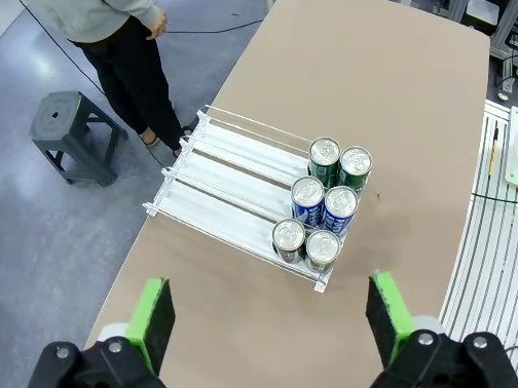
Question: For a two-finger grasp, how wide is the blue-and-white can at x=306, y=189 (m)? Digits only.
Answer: 0.047

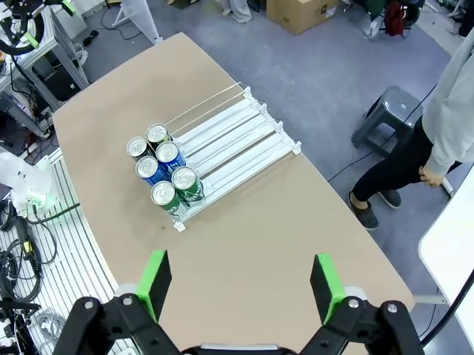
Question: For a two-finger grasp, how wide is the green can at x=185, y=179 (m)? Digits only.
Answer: 0.049

